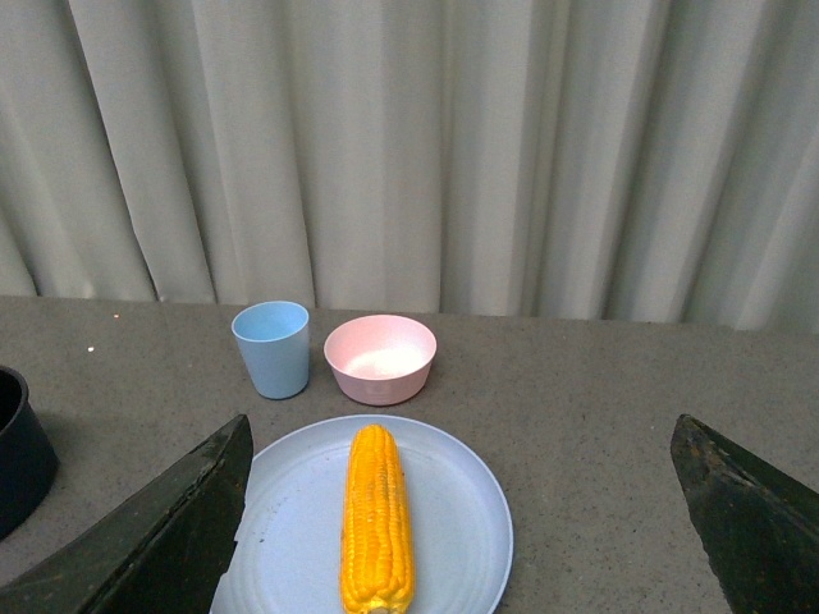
Is the breadth of the bowl at [379, 354] smaller than 0.28 m?
a. No
b. Yes
Answer: b
How much does the cup at [269, 354] measure along its longest side?
a. 0.189 m
b. 0.058 m
c. 0.342 m
d. 0.105 m
Answer: d
In the real world, how wide is the cup at [269, 354]?
a. 0.032 m
b. 0.069 m
Answer: b
From where the camera stands, is the corn at [376, 578] or the bowl at [379, 354] closer?
a. the corn
b. the bowl
Answer: a
